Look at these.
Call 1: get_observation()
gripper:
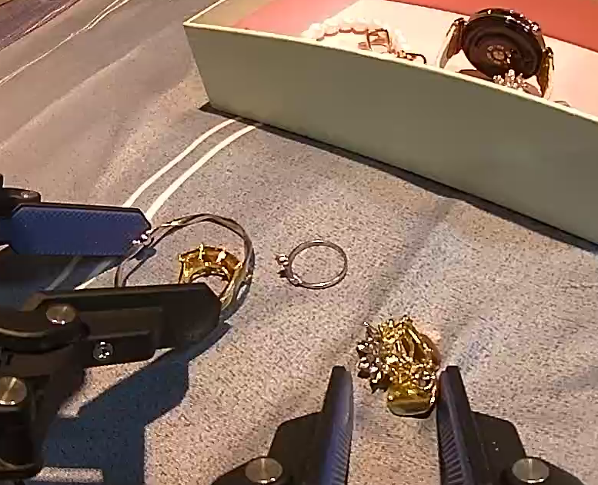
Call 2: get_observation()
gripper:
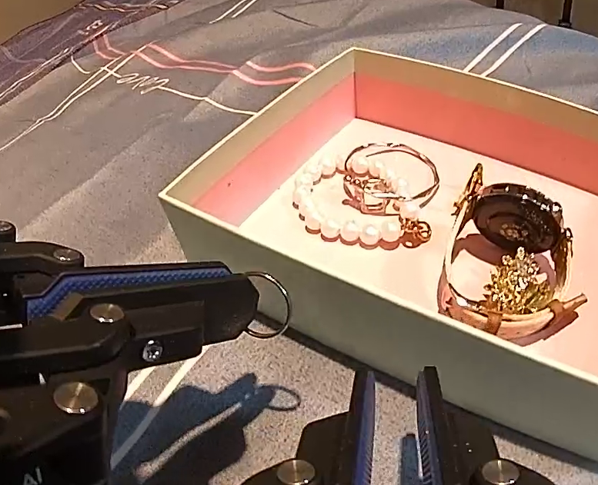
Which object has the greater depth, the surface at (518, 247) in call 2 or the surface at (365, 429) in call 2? The surface at (518, 247) in call 2.
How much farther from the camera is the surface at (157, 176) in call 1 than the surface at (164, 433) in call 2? 4.0 centimetres.
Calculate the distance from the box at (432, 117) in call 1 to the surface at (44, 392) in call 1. 13.5 centimetres.
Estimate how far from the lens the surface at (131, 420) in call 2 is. 16.4 centimetres.
